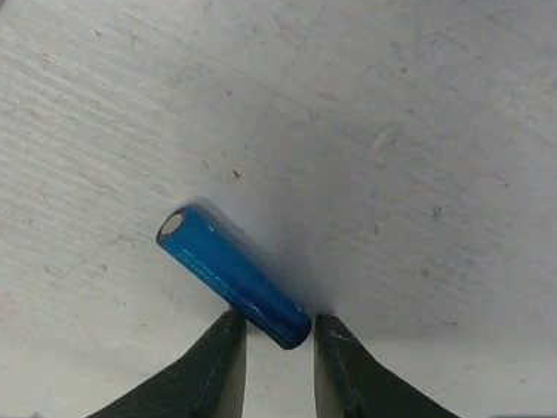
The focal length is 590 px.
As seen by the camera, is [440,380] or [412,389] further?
[440,380]

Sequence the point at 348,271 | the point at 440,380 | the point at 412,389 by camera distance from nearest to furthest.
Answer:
the point at 412,389, the point at 348,271, the point at 440,380

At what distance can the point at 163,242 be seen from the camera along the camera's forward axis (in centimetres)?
12.7

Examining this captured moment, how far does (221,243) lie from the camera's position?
0.420ft

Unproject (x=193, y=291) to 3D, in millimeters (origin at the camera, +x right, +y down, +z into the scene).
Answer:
(-21, 20, 142)

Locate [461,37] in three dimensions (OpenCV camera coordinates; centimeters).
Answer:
(3.0, -2.8, 9.8)

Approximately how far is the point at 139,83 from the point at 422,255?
6.9 cm

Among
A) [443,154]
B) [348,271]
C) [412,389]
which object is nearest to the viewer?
[412,389]

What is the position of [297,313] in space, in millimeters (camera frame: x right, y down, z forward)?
(4, 25, 139)

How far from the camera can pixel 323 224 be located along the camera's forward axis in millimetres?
126

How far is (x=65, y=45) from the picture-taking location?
10.5cm

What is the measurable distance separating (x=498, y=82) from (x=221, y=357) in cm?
7.0

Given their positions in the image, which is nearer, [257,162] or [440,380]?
[257,162]

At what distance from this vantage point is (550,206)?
118mm

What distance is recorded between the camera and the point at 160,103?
110 mm

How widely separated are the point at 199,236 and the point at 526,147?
6.8 cm

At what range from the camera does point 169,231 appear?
12.7cm

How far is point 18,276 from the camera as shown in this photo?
144 mm

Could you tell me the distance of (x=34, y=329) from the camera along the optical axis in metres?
0.157

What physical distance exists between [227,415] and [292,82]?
6.0 cm

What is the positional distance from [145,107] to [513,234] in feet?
0.261

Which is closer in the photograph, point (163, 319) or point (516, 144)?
point (516, 144)
